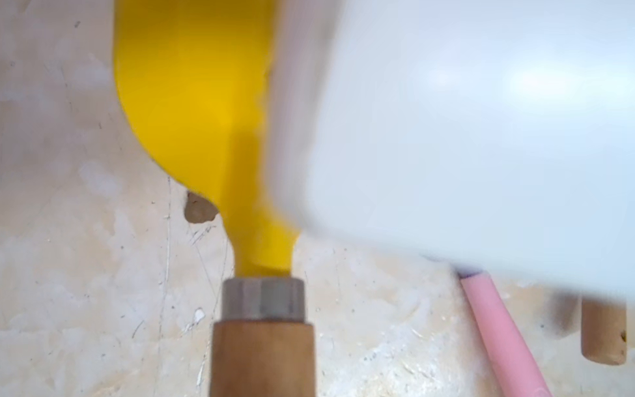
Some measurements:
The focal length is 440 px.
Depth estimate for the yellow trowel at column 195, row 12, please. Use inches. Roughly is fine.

4 in or so.

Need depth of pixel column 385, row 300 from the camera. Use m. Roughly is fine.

0.29 m from the camera.

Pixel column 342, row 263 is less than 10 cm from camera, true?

Nope.

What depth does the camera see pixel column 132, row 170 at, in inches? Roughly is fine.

It's roughly 10 in from the lens.

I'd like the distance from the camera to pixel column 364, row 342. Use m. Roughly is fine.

Approximately 0.28 m.

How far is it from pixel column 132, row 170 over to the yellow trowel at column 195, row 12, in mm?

Roughly 170 mm.

